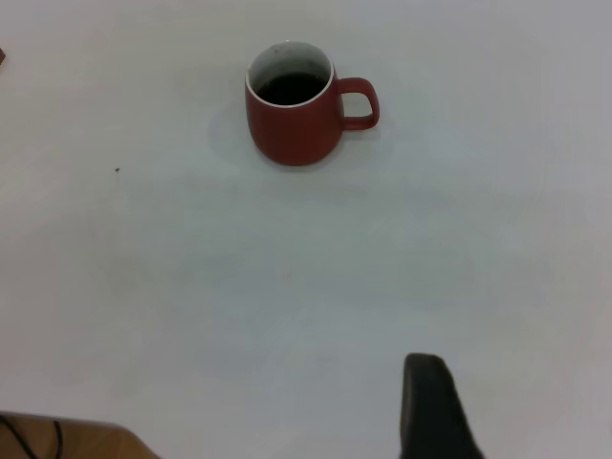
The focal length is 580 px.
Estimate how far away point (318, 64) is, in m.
0.54
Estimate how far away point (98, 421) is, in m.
0.47
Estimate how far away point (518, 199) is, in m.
0.55
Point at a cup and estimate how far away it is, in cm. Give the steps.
Location: (292, 119)
Edge pixels: (271, 47), (334, 147)
Size in pixels = sqrt((334 - 271)^2 + (147 - 47)^2) = 118 px
Real size ≈ 11.1 cm
Depth = focal length * real size / size in pixels = 580 * 11.1 / 118 = 54.6 cm
